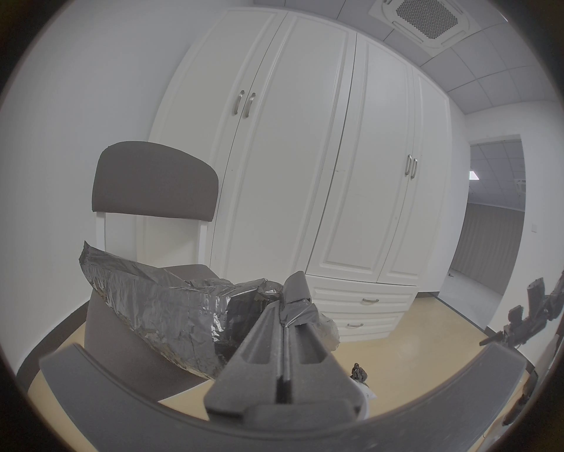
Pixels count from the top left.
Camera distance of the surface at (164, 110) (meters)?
0.447 meters.
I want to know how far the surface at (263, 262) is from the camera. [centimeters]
61.0 centimeters.
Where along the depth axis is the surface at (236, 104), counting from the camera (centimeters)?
46.7 centimeters.
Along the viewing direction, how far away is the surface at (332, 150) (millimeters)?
540 millimeters.
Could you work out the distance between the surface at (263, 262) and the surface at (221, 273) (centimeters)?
18.8 centimeters.
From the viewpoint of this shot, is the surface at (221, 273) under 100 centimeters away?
Yes.
